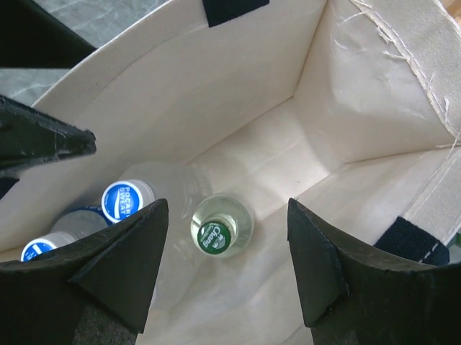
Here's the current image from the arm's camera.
A pointer held at the green cap @ x=213, y=236 should indicate the blue-and-white cap @ x=125, y=197. Which way in the image does it aim horizontally, right or left?
Answer: Left.
Would moving the blue-and-white cap @ x=125, y=197 leftward in the camera view bring it horizontally closer to the green cap @ x=213, y=236?
Answer: No.
